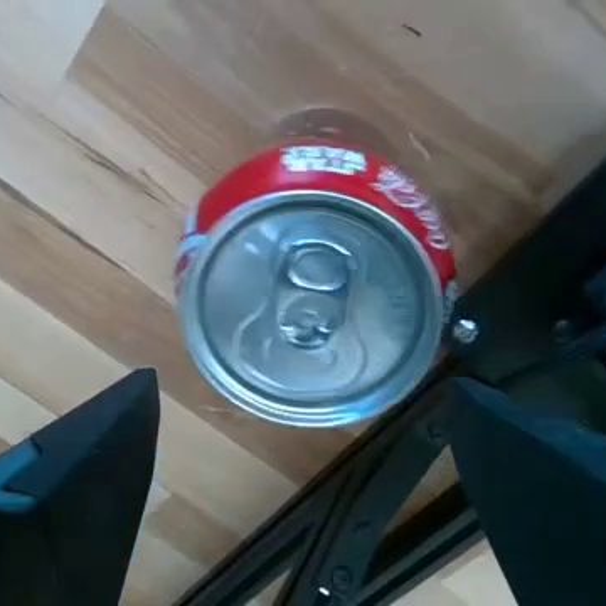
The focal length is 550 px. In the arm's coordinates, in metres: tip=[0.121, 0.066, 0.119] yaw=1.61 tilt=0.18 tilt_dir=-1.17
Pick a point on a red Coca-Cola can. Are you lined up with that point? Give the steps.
Red Coca-Cola can: at (315, 329)
Spot straight below the gripper: (319, 373)
Offset right in the image ≈ -0.002 m
Offset up in the image ≈ 0.010 m
Image right, in the arm's axes = (cos(yaw), sin(yaw)) = (cos(1.61), sin(1.61)) = (-0.039, 0.999)
Image up, in the arm's axes = (-sin(yaw), cos(yaw)) = (-0.999, -0.039)
Move = offset right · image right + offset up · image up = -0.002 · (-0.039, 0.999) + 0.010 · (-0.999, -0.039) = (-0.010, -0.002) m
Target = tip + move = (0.121, 0.066) + (-0.010, -0.002) = (0.111, 0.064) m
Length of the move = √((-0.010)² + (-0.002)²) = 0.010 m
Lined up (within 0.02 m)? 0.010 < 0.02, so yes
